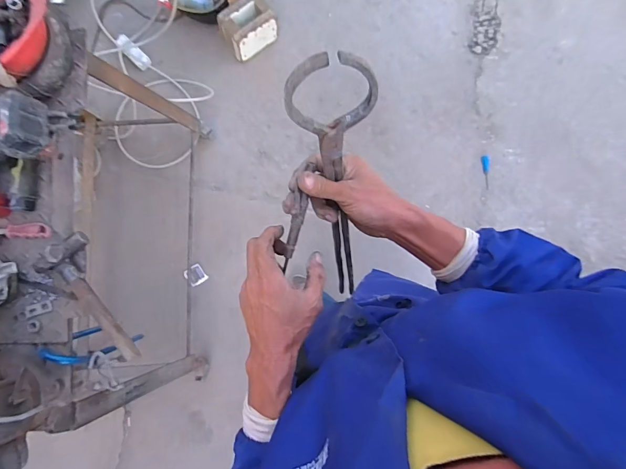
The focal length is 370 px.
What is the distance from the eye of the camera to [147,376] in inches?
45.46

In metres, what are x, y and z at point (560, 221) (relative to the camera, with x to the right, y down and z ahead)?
(1.237, -0.067, 1.888)

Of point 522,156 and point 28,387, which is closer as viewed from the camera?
point 28,387

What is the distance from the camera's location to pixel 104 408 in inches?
36.83

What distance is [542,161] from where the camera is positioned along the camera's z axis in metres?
1.836

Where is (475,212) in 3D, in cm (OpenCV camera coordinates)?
(77.4, -10.4, 178.9)

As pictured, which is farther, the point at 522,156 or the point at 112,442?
the point at 522,156

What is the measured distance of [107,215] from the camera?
1.680m

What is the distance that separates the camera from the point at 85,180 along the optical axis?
58.57 inches

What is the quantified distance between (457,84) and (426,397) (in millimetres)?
1887

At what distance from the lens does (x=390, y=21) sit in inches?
71.45

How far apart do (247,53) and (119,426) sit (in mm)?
1752

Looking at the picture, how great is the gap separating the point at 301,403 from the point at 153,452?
1.636 m

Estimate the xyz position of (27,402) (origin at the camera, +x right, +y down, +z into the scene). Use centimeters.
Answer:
(-62.5, 36.7, 78.1)

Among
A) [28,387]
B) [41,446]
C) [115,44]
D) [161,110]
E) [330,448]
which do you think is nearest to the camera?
[330,448]

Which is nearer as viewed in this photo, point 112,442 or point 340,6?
point 112,442

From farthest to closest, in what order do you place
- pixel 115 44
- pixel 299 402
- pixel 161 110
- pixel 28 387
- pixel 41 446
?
pixel 115 44 > pixel 41 446 > pixel 161 110 > pixel 28 387 > pixel 299 402

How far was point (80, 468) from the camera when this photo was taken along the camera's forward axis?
1.518m

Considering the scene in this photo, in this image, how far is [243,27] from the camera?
1.534 meters

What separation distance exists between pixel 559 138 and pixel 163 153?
1911 millimetres

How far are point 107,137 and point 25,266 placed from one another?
98.2 cm

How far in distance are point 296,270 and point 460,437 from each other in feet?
4.454

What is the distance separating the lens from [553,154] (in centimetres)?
185.3
